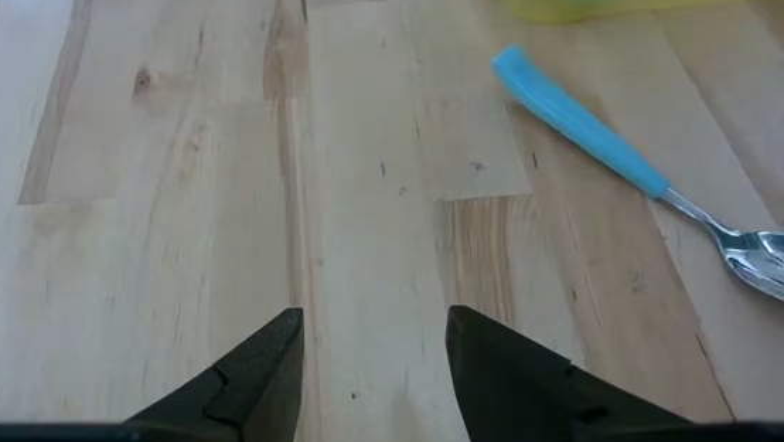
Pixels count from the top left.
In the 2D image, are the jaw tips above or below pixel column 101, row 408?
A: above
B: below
A

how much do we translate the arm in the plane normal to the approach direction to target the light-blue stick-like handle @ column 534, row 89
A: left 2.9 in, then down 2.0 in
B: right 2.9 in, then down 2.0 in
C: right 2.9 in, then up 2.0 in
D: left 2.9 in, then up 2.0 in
C

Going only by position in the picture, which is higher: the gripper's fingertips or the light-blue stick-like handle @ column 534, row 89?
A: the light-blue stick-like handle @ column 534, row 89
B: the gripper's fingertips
A

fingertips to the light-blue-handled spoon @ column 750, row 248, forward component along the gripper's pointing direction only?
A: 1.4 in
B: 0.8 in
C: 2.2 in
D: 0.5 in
C

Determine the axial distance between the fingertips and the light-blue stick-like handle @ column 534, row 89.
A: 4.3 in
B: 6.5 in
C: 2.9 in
A

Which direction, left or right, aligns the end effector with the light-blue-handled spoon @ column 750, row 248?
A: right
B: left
A

